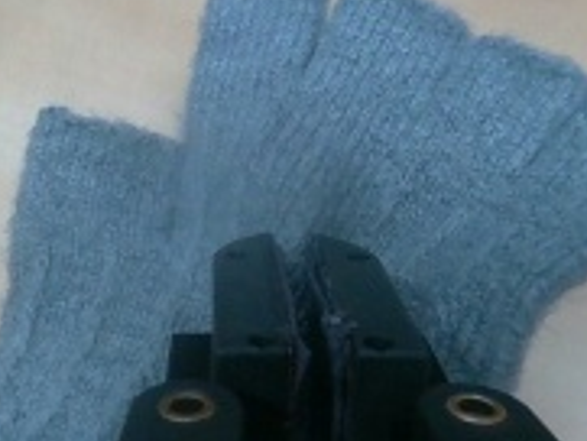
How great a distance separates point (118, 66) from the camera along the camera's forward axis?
0.753 ft

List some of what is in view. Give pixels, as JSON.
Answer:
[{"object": "grey fingerless glove", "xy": [377, 154]}]

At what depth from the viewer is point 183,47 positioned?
9.18 inches

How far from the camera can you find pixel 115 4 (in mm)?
245

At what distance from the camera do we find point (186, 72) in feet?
0.744
